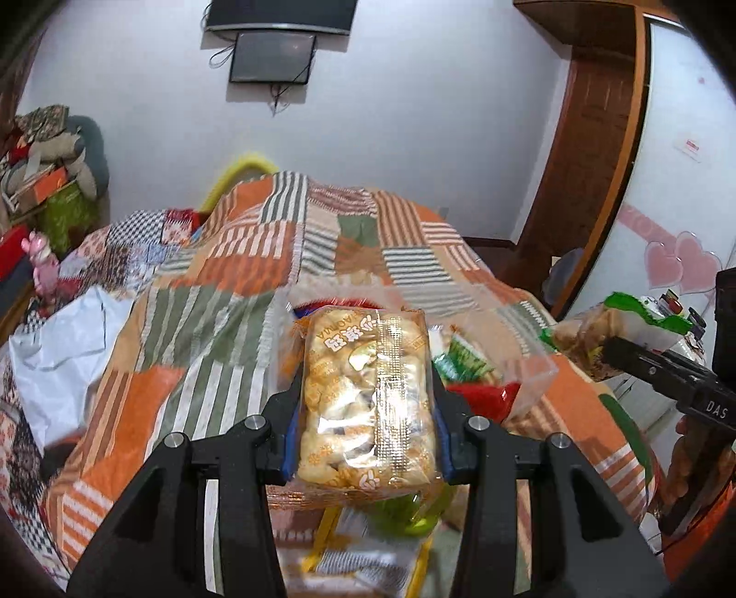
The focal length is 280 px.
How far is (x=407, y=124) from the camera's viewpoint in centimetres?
142.8

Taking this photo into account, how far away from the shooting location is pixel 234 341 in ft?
0.956

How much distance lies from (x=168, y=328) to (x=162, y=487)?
0.315 m

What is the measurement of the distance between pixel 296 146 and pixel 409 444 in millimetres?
1567

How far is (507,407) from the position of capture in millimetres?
183

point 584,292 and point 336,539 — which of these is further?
point 584,292

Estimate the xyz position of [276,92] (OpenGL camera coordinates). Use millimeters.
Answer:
(-466, 1030, -1088)

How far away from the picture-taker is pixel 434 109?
1.398 metres

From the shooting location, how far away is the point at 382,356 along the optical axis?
0.097 m

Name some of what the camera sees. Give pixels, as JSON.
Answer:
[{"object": "clear plastic bin", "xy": [520, 368]}, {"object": "white plastic bag", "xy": [60, 341]}]

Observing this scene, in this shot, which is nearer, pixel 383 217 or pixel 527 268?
pixel 383 217

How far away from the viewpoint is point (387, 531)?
141mm

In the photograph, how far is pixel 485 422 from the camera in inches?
2.97

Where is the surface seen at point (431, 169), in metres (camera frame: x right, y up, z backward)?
(0.404, 0.825, -1.670)

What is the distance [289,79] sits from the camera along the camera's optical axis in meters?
1.018

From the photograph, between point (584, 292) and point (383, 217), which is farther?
point (584, 292)

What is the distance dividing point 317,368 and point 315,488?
4.0 cm

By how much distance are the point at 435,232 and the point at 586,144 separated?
179.7 centimetres
